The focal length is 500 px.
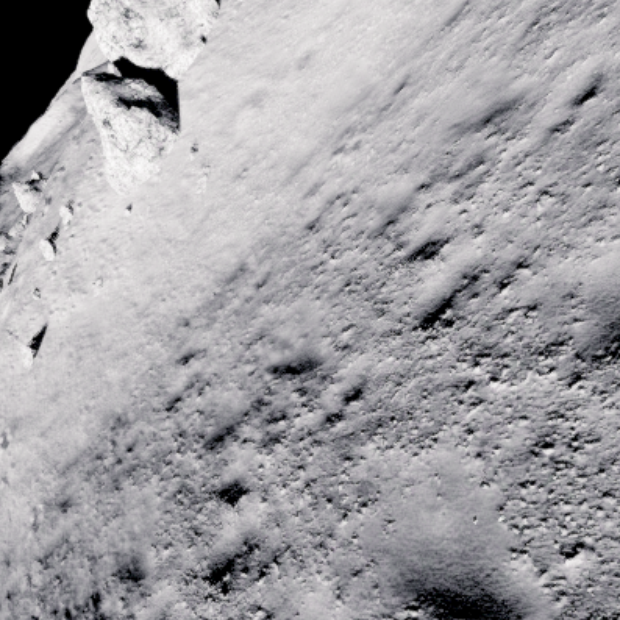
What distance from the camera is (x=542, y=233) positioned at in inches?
198

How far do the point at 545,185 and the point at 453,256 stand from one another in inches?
47.5

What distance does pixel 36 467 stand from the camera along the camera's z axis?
12514 mm

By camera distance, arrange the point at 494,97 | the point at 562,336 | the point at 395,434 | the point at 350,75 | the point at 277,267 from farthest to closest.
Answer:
the point at 350,75 → the point at 277,267 → the point at 494,97 → the point at 395,434 → the point at 562,336

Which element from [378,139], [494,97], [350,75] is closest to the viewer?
[494,97]

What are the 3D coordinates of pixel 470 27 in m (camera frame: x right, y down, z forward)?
(2.53, -4.30, 8.25)

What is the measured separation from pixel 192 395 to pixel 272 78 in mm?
8394

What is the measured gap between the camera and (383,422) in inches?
210

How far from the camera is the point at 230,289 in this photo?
10.5m

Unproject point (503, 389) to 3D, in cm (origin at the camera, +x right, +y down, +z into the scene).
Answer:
(177, 73, 438)

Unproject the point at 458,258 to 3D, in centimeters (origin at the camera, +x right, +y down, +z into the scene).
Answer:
(174, -57, 584)

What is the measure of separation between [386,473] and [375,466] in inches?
7.9

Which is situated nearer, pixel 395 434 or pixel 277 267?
pixel 395 434

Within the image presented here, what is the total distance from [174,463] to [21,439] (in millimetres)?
8012

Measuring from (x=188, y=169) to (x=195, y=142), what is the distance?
79 cm

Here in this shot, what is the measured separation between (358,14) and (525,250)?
28.5 ft

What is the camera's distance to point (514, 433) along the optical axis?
403 centimetres

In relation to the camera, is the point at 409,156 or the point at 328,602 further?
the point at 409,156

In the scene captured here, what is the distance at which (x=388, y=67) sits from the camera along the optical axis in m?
9.94

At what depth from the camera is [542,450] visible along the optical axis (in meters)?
3.75

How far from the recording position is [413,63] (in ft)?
30.2

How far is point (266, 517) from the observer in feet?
19.4

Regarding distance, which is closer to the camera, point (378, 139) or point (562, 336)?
point (562, 336)
